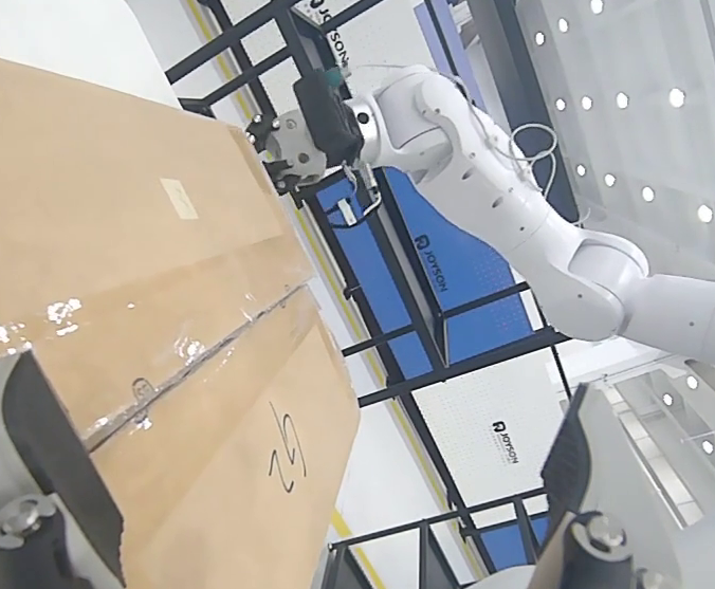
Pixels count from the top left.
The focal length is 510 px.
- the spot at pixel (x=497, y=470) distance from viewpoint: 3.7 m.
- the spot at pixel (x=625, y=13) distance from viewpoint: 5.0 m.
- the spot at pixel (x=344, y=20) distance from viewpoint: 1.3 m.
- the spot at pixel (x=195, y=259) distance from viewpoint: 0.2 m.
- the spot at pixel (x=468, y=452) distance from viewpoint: 3.6 m.
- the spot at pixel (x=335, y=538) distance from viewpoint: 1.9 m.
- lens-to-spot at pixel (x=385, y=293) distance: 3.3 m.
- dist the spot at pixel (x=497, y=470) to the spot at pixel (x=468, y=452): 0.3 m.
